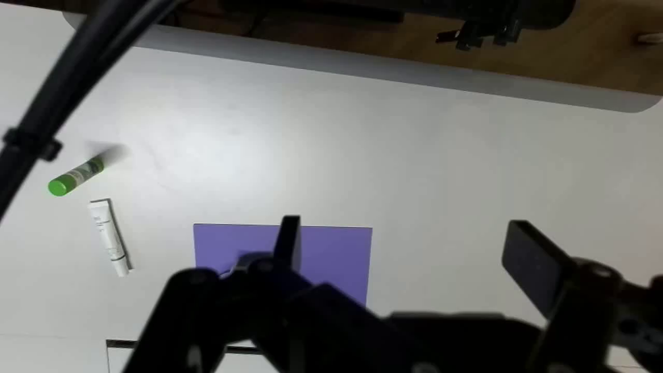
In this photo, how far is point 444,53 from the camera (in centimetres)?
142.2

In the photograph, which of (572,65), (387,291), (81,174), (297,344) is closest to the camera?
(297,344)

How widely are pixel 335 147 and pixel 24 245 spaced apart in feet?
1.876

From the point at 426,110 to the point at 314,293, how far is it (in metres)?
0.585

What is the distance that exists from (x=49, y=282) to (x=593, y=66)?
1902 mm

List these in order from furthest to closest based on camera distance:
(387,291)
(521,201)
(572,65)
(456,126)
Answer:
(572,65)
(387,291)
(521,201)
(456,126)

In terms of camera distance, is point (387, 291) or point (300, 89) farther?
point (387, 291)

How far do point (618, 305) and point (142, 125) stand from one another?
649 mm

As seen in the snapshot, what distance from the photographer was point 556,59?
151.1 centimetres

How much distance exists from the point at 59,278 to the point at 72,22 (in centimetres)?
45.0

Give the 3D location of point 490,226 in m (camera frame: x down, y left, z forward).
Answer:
(0.072, -0.300, 0.726)

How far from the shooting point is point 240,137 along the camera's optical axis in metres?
0.626

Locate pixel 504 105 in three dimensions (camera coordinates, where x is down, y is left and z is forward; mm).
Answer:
(-141, -290, 644)

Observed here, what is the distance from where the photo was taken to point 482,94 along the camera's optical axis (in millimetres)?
633

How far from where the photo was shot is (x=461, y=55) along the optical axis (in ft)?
4.754

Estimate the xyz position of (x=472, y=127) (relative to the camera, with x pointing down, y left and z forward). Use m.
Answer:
(-0.105, -0.238, 0.653)

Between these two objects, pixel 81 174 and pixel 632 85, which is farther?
pixel 632 85

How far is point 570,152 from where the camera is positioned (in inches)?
26.94

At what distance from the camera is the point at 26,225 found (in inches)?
25.76

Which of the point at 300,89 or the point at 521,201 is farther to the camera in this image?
the point at 521,201

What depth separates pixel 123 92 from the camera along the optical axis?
588 mm

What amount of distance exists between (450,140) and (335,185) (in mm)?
213

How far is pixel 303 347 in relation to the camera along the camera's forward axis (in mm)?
99
